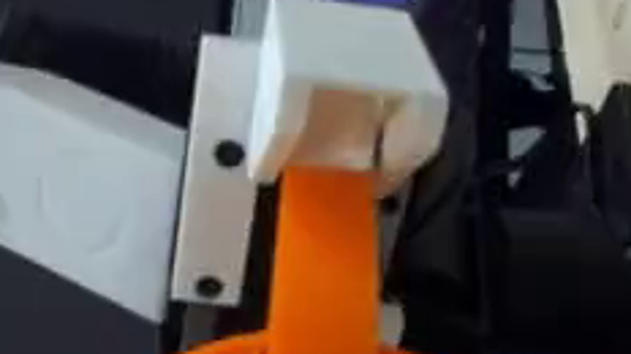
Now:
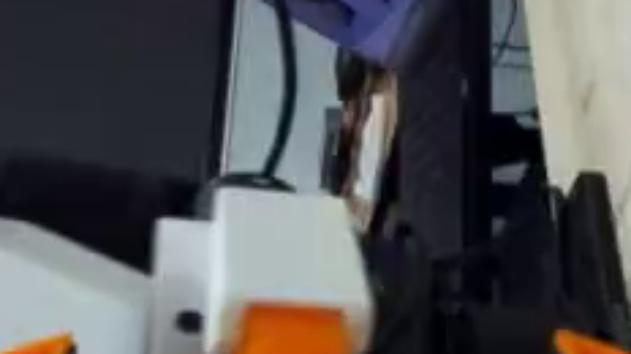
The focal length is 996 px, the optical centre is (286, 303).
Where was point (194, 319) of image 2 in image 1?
[235, 149]
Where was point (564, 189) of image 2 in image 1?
[594, 105]
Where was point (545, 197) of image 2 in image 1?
[571, 118]
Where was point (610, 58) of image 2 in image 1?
out of view
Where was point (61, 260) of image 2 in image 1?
[86, 108]
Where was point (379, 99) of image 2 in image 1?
hidden
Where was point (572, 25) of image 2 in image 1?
out of view
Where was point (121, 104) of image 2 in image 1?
hidden
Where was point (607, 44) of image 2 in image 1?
out of view
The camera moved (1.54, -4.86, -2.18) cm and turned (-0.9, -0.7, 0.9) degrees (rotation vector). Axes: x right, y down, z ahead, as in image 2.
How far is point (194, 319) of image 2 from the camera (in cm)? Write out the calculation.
Same point in image 1: (235, 149)
Lens distortion: small
With the camera's turn undone = (235, 149) rotated by (0.9, 0.7, -0.9) degrees = (245, 134)
Disparity in y = 134 - 319 = -185 px
Pixels from centre = 134 - 303 = -169 px
Depth = (focal length · move down - pixels from centre · move ahead) / disparity = (996 · (-4.86) - (-169) · (-2.18)) / (-185) = (-4840.56 - 368.42) / (-185) = -5208.98 / (-185) = 28.2 cm
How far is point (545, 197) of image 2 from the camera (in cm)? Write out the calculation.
Same point in image 1: (571, 118)
Lens distortion: small
With the camera's turn undone = (571, 118) rotated by (0.9, 0.7, -0.9) degrees = (582, 96)
Disparity in y = 96 - 197 = -101 px
Pixels from centre = 96 - 303 = -207 px
Depth = (focal length · move down - pixels from centre · move ahead) / disparity = (996 · (-4.86) - (-207) · (-2.18)) / (-101) = (-4840.56 - 451.26) / (-101) = -5291.82 / (-101) = 52.4 cm
